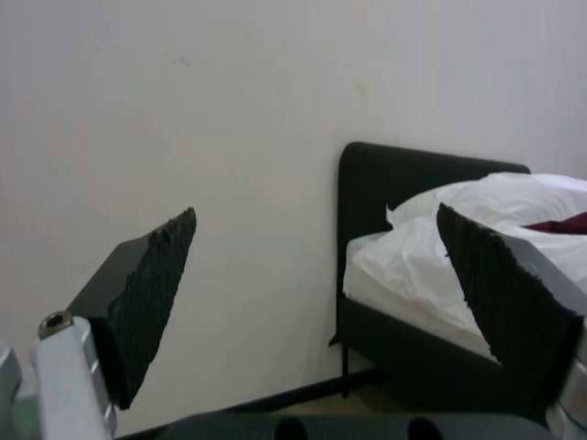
Depth to point (128, 24), please. Measure in meters. Just the number.

0.926

Please tell me the depth of point (291, 284) as seen from the camera. Measure in meters. Just the number.

1.189

For this image, determine the depth of point (206, 284). Measure in meters. Just the number.

1.049

Please tell me the depth of point (239, 116) as seen from the camera. Measure in meters. Just the number.

1.085

Depth estimate for point (425, 213), please. Measure in meters. Just the number.

1.165

What's the z-distance of point (213, 385) from the camera? Measure in meters. Just the number.

1.054

Camera-to-point (568, 222) range? Measure in meters. Just the number.

0.844

